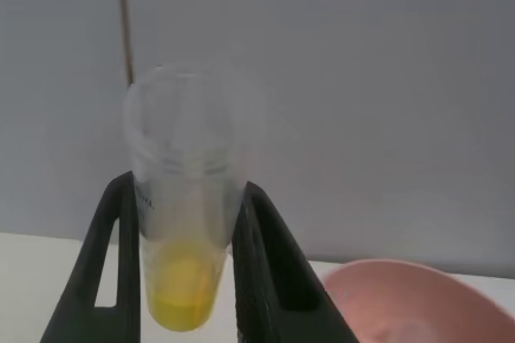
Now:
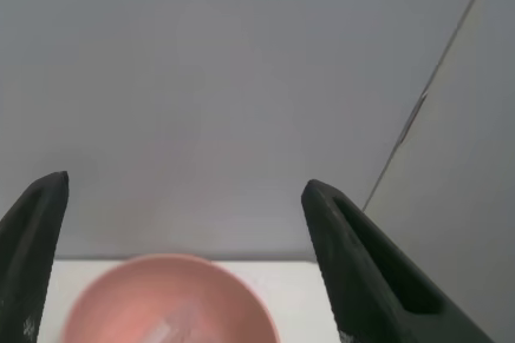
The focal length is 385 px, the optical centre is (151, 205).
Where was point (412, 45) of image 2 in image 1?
out of view
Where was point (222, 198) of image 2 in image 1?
[440, 205]
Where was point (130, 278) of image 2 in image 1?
[351, 281]
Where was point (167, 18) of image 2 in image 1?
[465, 13]
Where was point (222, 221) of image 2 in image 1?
[429, 228]
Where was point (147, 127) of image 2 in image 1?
[389, 128]
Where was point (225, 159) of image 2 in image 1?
[462, 165]
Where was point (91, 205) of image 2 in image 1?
[296, 203]
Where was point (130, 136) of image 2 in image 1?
[368, 135]
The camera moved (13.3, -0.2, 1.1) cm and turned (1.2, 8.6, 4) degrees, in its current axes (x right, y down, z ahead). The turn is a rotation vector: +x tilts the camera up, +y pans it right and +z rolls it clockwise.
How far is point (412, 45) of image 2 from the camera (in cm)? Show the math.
Same point in image 1: out of view, so can't triangulate
Depth ≈ 26.0 cm
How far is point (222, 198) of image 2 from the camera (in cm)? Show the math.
Same point in image 1: (440, 205)
Lens distortion: small
With the camera's turn undone = (440, 205) rotated by (-1.2, -8.6, -4) degrees = (358, 196)
Shift in x = 358 − 222 = 136 px
Pixels from centre = 358 − 151 = 207 px
Depth = (focal length × move right − pixels from centre × move ahead) / shift = (385 × 13.3 − 207 × 1.1) / 136 = (5120.5 − 227.7) / 136 = 4892.8 / 136 = 36.0 cm
